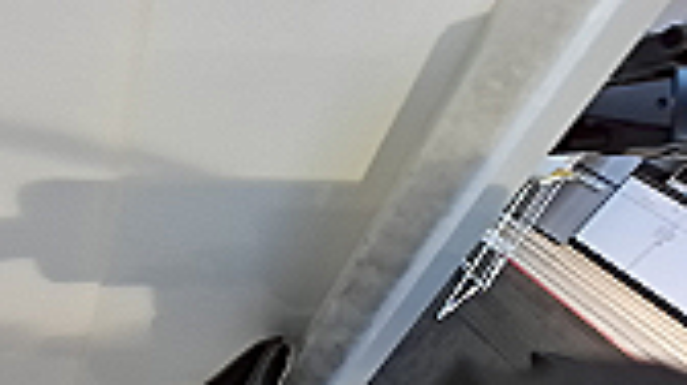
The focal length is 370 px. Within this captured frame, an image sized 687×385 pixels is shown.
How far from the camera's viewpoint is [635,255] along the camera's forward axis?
122.63 inches

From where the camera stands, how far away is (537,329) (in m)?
2.047

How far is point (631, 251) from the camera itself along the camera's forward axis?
3.137 m
